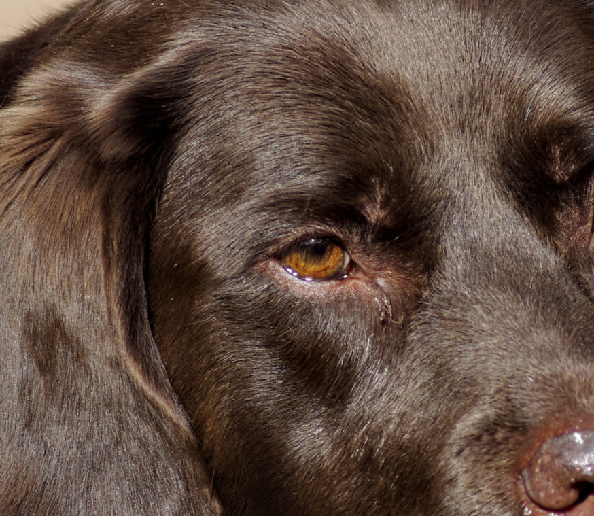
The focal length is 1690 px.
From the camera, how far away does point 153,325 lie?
8.61 ft

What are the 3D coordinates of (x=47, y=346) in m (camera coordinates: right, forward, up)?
(-0.36, 2.45, -0.13)

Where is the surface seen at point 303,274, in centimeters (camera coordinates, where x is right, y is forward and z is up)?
(1, 255, -2)

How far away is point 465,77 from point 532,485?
0.66 meters

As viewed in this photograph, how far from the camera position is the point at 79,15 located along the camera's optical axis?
2874 millimetres

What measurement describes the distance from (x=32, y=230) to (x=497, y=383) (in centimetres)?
72

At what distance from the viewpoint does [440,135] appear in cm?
260

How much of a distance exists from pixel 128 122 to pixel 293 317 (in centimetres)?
39

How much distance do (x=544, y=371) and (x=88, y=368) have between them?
0.66 m

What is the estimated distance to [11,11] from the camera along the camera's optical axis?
307 inches

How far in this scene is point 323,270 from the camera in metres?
2.55

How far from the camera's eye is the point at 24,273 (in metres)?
2.46

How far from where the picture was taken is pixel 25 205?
2.49 m

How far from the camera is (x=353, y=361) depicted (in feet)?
8.36

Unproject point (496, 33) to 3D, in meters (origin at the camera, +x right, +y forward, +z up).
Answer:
(0.32, 2.71, 0.36)

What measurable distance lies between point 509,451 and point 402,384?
8.1 inches

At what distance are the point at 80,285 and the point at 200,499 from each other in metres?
0.37

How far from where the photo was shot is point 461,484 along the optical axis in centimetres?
245
